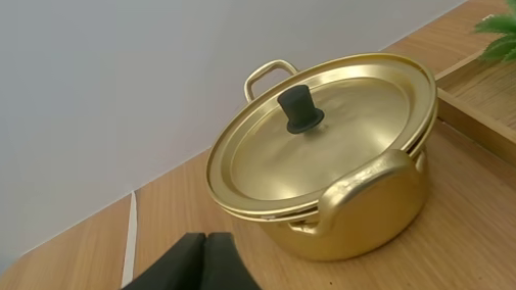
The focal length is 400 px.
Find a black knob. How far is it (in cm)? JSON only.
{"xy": [295, 101], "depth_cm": 26.4}
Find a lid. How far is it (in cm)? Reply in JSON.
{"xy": [295, 139], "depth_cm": 27.0}
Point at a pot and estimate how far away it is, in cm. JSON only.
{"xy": [321, 162], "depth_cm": 24.2}
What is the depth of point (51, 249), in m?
0.50
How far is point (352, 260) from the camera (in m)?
0.27
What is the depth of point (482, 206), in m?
0.25
